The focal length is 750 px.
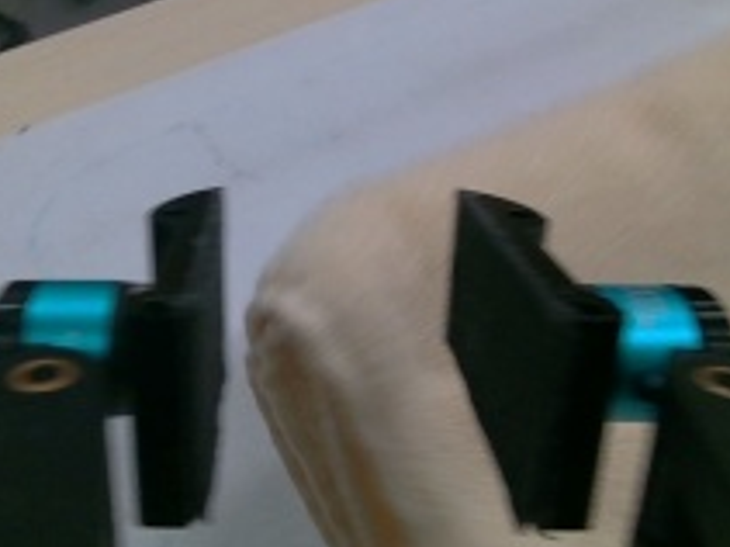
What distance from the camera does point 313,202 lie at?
0.253 m

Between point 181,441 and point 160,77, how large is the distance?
0.251 metres

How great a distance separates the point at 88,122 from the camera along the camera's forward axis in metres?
0.273

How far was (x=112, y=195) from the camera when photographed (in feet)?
0.825

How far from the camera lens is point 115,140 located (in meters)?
0.268

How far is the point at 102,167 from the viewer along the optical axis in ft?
0.851

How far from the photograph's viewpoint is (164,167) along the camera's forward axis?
0.854 ft

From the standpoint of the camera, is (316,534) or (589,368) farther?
(316,534)

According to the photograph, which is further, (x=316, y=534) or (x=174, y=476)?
(x=316, y=534)

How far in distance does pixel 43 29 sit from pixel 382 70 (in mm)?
1241

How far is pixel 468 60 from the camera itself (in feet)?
0.985

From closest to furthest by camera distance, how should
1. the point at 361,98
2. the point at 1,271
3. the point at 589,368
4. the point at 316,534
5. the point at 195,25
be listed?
the point at 589,368 → the point at 316,534 → the point at 1,271 → the point at 361,98 → the point at 195,25

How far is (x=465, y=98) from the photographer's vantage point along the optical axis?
0.938 ft

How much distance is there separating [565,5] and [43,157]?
224mm

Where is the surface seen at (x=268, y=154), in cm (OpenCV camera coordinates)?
(-3.5, -4.3, 26.6)

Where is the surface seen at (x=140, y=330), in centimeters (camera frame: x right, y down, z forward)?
(-2.4, 0.6, 7.7)

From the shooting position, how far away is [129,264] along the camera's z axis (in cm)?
23.4

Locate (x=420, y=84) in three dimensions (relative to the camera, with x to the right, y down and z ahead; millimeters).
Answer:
(21, -73, 290)

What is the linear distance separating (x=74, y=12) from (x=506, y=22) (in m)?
1.266

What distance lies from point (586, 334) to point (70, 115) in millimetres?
247

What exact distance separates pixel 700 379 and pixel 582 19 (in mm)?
276

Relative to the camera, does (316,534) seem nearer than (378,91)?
Yes

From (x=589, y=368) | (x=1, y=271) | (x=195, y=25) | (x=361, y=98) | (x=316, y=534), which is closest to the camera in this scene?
(x=589, y=368)
